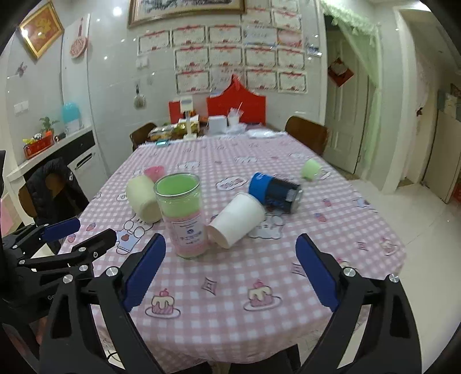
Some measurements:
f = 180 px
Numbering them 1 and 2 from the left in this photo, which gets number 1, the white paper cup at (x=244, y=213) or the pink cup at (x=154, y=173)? the pink cup
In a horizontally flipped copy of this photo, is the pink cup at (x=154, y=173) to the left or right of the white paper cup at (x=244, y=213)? right
